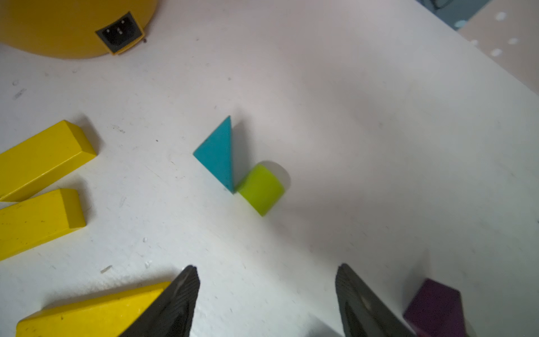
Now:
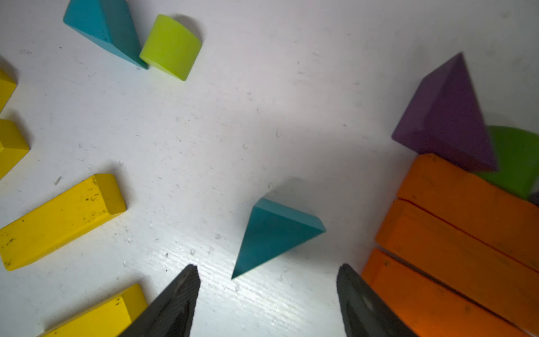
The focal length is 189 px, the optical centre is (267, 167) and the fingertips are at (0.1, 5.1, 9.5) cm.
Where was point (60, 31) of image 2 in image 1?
[161, 125]
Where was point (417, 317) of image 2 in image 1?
out of view
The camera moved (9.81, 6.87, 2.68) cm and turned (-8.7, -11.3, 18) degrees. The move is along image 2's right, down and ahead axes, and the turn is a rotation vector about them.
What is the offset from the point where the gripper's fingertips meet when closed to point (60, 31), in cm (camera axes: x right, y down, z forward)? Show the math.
In image 1: (161, 125)
Lens distortion: small
Without the rotation = (161, 125) rotated by (8.7, 11.3, -18) degrees = (191, 127)
Parallax in x = 191 - 60 = 131 px
Pixels from centre = 191 - 267 = -76 px
Depth = (focal length * move right - pixels from centre * move ahead) / parallax = (189 * 9.81 - (-76) * 2.68) / 131 = (1854.09 - (-203.68)) / 131 = 2057.77 / 131 = 15.7 cm
Right of the camera: about -17.3 cm
Down from the camera: about -10.5 cm
Offset = (right, down, depth) - fingertips = (-17.3, -10.5, 15.7) - (0.1, 5.1, 9.5) = (-17.4, -15.6, 6.2) cm
Between the fingers? no
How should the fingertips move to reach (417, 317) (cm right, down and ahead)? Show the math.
In image 1: out of view, so can't triangulate
Depth by eye: about 10.6 cm
Right of the camera: about 8.5 cm
Down from the camera: about 7.9 cm
Offset = (right, down, depth) - fingertips = (8.5, 7.9, 10.6) - (0.1, 5.1, 9.5) = (8.4, 2.8, 1.1) cm
Between the fingers? no
